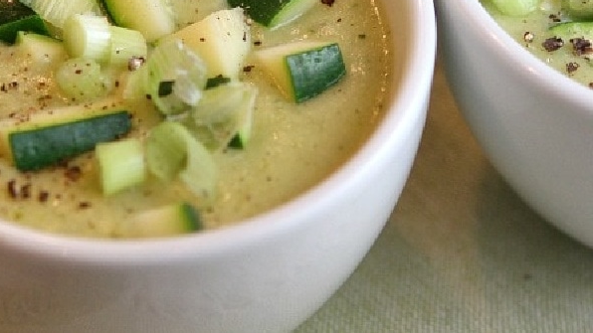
Between the diced zucchini cube near (61, 132) and pixel (486, 253), the more distant from the lens is pixel (486, 253).
The distance between the lens and the creamy green soup near (0, 80) is 29.1 cm.
The estimated depth of pixel (12, 20) from the camera is 30.1 cm.
Measured from the camera, pixel (549, 148) is 29.1 cm away.
From where the picture was taken, pixel (76, 95) is about 28.6 cm away.
The real-world distance between the creamy green soup near (0, 80) and the diced zucchini cube near (61, 132) is approximately 2.4 cm.
